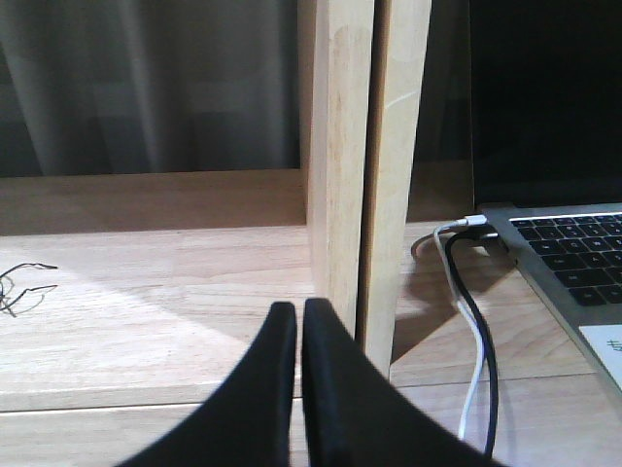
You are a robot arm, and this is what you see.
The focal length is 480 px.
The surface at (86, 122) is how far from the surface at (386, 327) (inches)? 19.1 in
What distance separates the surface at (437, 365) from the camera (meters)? 0.303 m
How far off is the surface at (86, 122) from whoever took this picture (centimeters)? 60.2 cm
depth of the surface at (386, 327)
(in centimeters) 28.3 cm
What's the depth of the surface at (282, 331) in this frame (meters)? 0.098 m
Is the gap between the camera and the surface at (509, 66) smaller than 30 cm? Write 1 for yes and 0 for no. 0
